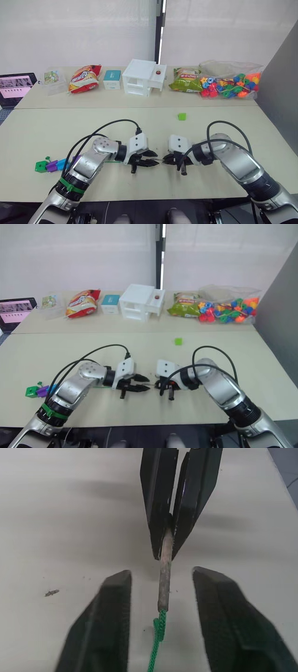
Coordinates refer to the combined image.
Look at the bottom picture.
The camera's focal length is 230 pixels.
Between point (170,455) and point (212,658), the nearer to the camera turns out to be point (212,658).
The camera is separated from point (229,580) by 8.0 cm.
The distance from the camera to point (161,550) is 10.3 cm.
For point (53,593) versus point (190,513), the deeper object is point (53,593).
